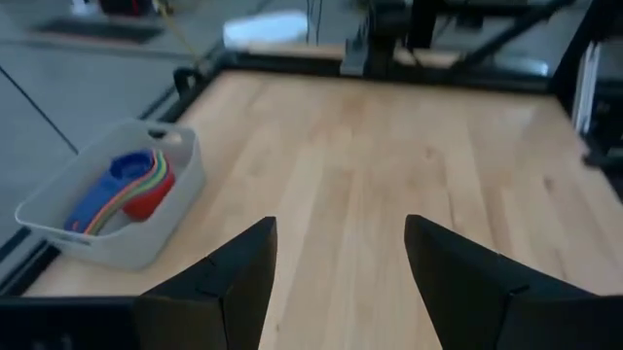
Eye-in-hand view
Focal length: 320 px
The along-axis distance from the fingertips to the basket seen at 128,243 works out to 197 mm.
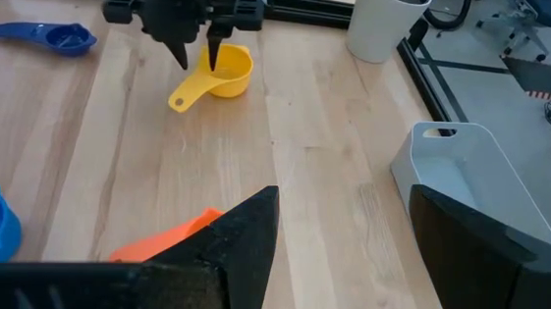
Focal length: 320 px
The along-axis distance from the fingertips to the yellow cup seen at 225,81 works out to 337 mm.
